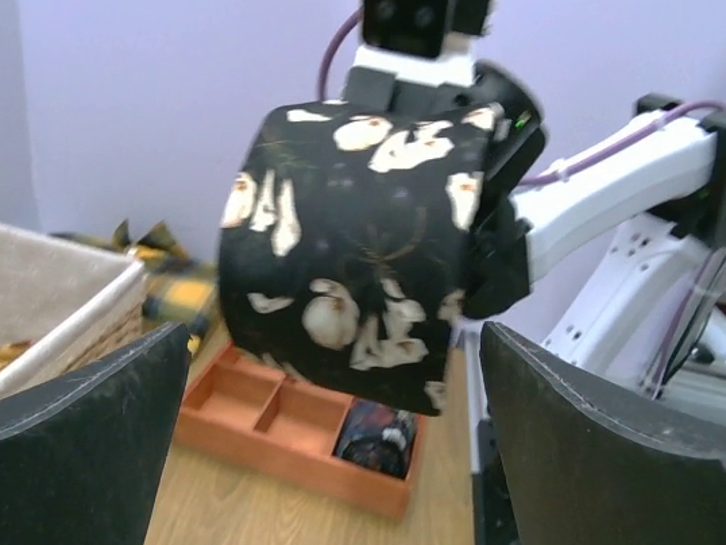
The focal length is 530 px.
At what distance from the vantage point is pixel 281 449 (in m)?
0.53

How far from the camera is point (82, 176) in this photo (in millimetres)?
840

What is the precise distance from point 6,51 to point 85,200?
0.780ft

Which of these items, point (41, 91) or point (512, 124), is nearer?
point (512, 124)

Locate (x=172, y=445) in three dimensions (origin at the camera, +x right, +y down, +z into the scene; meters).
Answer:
(-0.205, 0.186, 0.563)

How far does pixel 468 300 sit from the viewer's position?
1.121 ft

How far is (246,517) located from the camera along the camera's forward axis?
506 millimetres

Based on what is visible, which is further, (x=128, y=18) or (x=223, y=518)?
(x=128, y=18)

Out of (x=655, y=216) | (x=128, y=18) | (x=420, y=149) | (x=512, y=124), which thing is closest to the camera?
(x=420, y=149)

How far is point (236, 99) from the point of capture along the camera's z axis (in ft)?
2.47

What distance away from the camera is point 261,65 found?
0.73 m

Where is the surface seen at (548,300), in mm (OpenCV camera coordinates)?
(286, 43, 820)

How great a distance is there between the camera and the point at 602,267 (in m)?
0.49

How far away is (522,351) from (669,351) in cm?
80.9

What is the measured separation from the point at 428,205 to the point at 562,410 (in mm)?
59

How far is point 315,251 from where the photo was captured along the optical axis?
0.14m

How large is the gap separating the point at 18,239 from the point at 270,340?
1.694 feet

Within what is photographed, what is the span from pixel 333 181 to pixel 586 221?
0.977ft

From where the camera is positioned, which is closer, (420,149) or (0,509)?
(0,509)

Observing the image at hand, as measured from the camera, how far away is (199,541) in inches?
18.73

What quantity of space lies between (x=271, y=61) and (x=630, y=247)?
517 mm

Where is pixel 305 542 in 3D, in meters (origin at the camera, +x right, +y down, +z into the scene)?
(-0.054, 0.254, 0.494)

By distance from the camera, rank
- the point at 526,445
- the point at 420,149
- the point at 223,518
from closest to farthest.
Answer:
1. the point at 526,445
2. the point at 420,149
3. the point at 223,518
